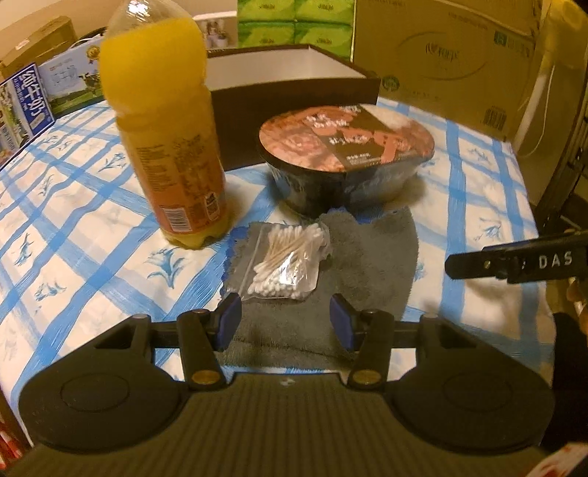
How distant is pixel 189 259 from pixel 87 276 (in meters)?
0.128

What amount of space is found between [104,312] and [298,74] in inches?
21.79

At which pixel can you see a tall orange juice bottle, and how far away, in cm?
(165,142), 18.6 cm

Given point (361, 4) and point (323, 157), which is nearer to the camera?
point (323, 157)

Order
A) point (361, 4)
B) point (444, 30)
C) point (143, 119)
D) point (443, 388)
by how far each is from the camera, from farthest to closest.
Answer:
1. point (361, 4)
2. point (444, 30)
3. point (143, 119)
4. point (443, 388)

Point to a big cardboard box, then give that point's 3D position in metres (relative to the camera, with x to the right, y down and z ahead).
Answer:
(440, 62), at (0.322, -0.360, 0.427)

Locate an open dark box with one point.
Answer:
[294, 88]

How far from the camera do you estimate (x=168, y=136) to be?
7.27 inches

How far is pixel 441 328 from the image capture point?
0.261 ft

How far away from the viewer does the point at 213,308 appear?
9.32 inches

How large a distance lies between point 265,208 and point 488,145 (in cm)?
50.4

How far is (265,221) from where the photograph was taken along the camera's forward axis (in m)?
0.306

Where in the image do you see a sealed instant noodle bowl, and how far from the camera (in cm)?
[346, 154], 24.5 cm

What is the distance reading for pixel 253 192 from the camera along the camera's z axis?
0.337m

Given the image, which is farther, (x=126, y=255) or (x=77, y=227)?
(x=77, y=227)

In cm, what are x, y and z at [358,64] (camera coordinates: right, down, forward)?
(16.4, -38.8, 52.7)

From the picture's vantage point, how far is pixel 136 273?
0.255 metres

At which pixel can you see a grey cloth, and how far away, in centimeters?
[367, 264], 24.0 centimeters

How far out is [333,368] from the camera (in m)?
0.195

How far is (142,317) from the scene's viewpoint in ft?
0.283

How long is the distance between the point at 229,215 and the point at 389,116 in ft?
0.775

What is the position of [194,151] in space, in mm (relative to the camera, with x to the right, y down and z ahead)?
(-75, -66, 206)
